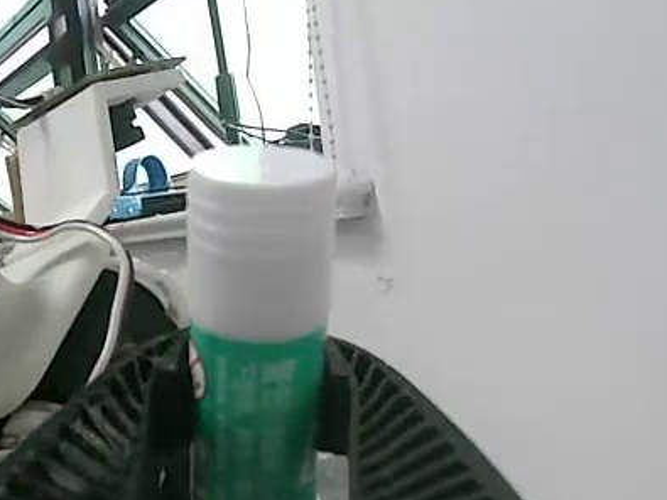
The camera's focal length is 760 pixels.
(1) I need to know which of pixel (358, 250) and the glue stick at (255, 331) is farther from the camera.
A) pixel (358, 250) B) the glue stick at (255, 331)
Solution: A
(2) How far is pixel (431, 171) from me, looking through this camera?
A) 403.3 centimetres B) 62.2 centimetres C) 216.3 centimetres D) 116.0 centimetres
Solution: B
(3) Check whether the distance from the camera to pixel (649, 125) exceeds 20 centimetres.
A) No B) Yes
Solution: B
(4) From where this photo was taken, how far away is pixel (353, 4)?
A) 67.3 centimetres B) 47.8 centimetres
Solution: A
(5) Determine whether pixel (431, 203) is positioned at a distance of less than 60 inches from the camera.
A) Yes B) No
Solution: A
